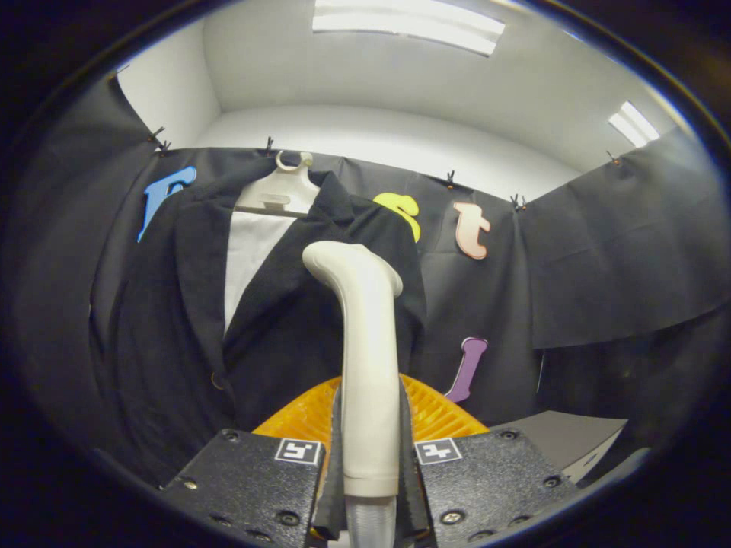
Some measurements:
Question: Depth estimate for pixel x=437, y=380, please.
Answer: Roughly 0.736 metres.

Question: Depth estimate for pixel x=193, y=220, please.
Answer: Roughly 0.238 metres.

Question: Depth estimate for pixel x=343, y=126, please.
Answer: Roughly 1.458 metres.

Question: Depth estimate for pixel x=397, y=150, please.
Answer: Roughly 1.391 metres.

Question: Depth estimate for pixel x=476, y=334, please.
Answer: Roughly 0.812 metres.

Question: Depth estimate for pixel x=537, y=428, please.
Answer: Roughly 0.359 metres.

